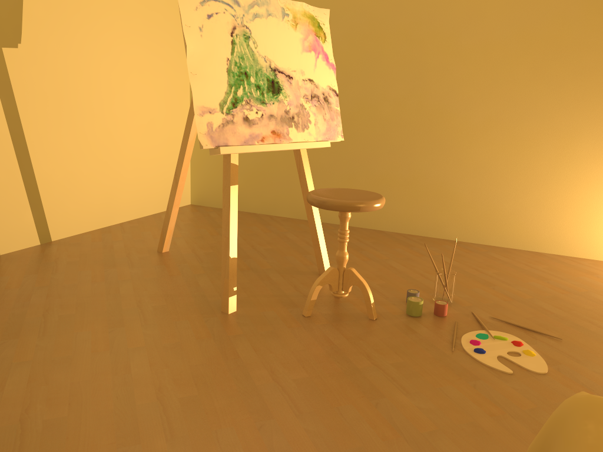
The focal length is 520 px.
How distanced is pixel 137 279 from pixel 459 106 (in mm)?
2422

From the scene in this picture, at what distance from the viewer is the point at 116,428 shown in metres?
1.51

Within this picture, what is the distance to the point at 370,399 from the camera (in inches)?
67.5

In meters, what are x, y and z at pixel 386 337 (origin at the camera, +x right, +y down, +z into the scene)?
(0.35, 0.47, 2.18)

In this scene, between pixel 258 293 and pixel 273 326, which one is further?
pixel 258 293

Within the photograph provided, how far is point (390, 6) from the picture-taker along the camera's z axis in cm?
368

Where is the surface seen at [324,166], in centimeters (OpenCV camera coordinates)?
(18, -47, 412)

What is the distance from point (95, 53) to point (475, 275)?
282cm

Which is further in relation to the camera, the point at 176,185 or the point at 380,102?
the point at 380,102

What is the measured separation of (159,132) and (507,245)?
278 centimetres

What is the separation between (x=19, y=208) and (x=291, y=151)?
2005 mm

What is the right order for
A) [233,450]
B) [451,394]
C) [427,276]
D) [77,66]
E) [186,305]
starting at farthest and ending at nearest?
1. [77,66]
2. [427,276]
3. [186,305]
4. [451,394]
5. [233,450]

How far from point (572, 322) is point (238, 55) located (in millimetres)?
1959

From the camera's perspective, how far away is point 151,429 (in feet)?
4.96

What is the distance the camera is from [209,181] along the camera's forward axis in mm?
4578

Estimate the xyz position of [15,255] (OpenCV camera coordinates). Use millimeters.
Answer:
(-1663, 173, 3037)

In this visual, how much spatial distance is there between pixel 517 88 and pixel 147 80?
8.74 feet

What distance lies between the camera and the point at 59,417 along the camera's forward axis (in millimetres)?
1548

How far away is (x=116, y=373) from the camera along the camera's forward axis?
5.93 ft

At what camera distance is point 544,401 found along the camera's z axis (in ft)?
5.73

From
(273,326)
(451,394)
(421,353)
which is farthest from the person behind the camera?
(273,326)

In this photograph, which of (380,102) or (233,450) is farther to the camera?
(380,102)

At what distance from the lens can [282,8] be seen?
8.48ft
